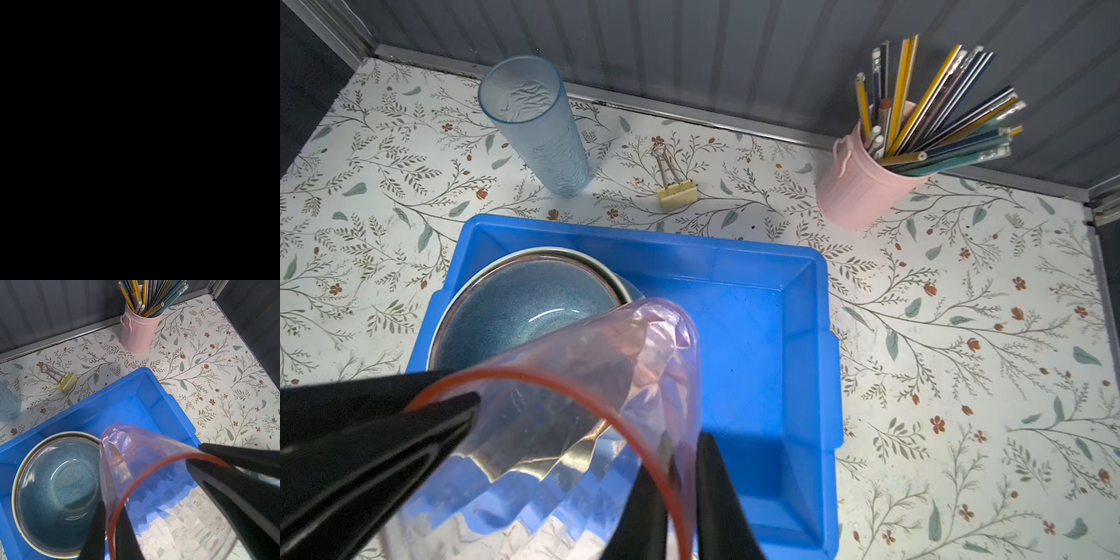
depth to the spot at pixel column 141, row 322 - 37.3 cm
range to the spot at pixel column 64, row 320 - 41.6 cm
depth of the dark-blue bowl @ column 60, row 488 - 24.5 cm
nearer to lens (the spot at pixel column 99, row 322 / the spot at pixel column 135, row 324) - the spot at pixel column 135, row 324
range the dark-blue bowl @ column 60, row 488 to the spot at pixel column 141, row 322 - 37.0 cm
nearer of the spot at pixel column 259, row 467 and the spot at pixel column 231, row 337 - the spot at pixel column 259, row 467
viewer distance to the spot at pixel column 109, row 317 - 49.8 cm
